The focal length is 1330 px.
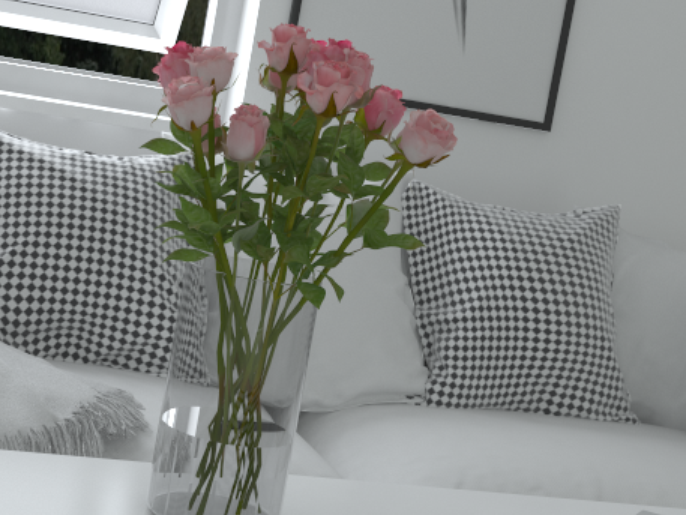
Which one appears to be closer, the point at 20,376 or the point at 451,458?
the point at 20,376

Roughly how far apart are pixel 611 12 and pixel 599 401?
107 cm

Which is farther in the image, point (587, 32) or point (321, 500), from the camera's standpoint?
point (587, 32)

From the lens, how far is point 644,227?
354 centimetres

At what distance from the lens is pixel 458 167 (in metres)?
3.33

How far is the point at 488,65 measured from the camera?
3302 mm

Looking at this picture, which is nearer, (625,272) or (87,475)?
(87,475)

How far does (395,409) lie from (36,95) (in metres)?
1.14

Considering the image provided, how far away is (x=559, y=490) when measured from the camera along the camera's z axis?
7.88 feet

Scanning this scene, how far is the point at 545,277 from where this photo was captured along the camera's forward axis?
112 inches

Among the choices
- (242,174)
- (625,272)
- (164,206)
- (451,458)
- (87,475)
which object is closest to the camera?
(242,174)

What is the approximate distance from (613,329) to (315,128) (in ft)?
5.11

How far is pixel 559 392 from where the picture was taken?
9.22 ft

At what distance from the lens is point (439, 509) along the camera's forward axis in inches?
72.5

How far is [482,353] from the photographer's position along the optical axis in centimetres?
274

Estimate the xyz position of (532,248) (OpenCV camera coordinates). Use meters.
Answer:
(0.39, -0.02, 2.86)

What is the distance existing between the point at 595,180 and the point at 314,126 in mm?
2058

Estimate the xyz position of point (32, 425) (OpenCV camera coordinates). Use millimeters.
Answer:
(-475, 258, 2017)

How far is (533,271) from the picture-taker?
9.28ft

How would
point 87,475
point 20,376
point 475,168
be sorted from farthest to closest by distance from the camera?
1. point 475,168
2. point 20,376
3. point 87,475

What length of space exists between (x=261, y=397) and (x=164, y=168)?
4.03 feet

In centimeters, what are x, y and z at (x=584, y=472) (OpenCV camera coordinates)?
(43, 38, 247)

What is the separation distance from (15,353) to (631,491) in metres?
1.12
